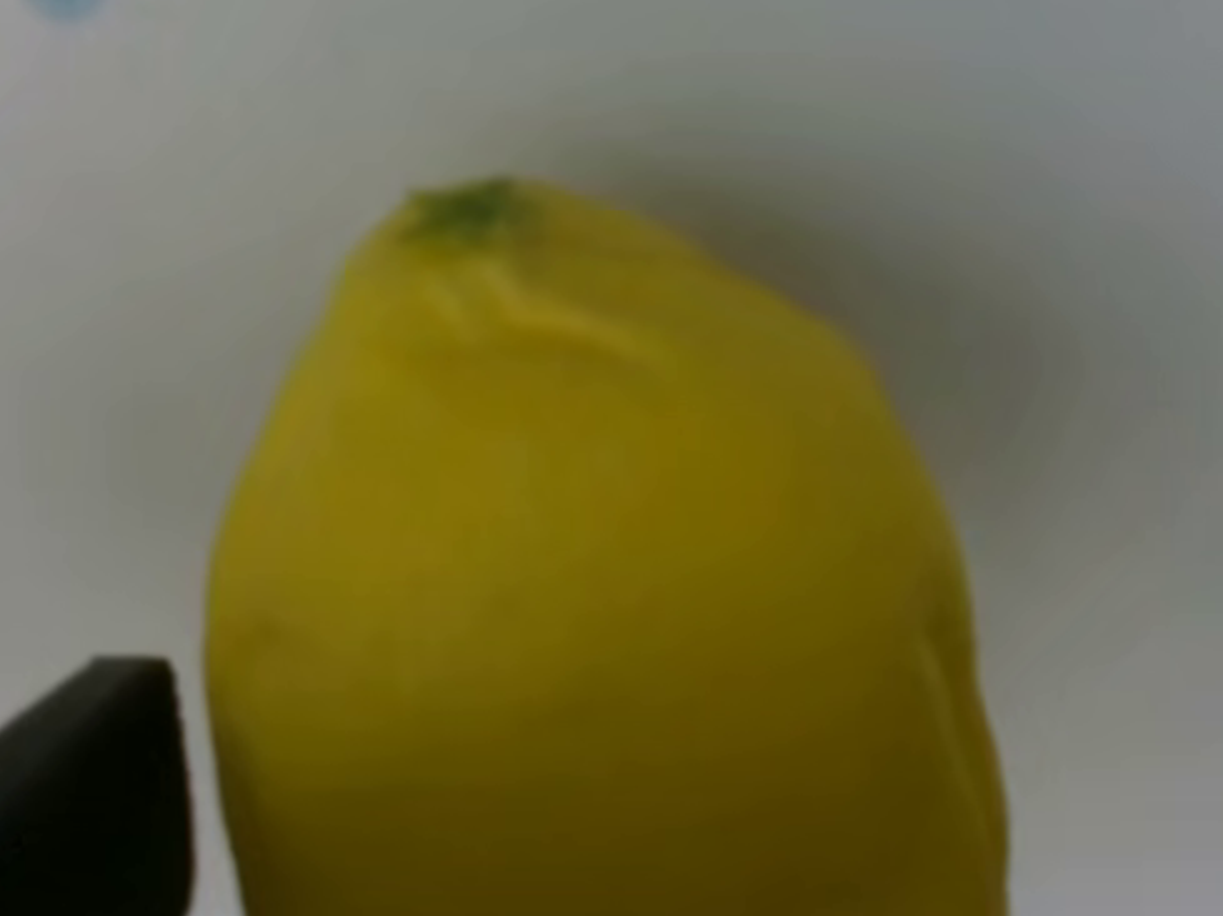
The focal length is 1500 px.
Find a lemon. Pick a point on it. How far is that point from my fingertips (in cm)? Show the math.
Where the fingertips would meet: at (721, 727), depth ≈ 12.0 cm
Lemon: at (606, 579), depth ≈ 10.1 cm
Ahead = object depth − fingertip depth = 10.1 − 12.0 = -1.9 cm
Right of the fingertips ≈ -0.8 cm
Down from the fingertips ≈ -1.5 cm
Distance = √(ahead² + right² + down²) = √((-1.9)² + (-0.8)² + (-1.5)²) = 2.5 cm
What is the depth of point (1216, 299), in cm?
15.9
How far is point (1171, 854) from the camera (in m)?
0.18
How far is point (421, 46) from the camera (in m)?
0.14
